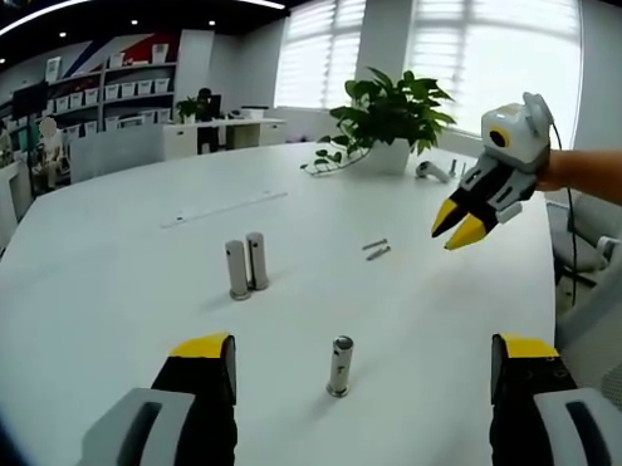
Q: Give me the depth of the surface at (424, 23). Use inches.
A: 71.7 inches.
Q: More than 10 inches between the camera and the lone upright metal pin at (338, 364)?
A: Nope.
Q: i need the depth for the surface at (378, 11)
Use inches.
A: 82.9 inches.
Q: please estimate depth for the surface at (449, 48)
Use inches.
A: 68.8 inches.
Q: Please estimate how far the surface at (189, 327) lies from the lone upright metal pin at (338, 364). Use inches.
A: 6.3 inches.
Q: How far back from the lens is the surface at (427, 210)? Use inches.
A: 22.0 inches.
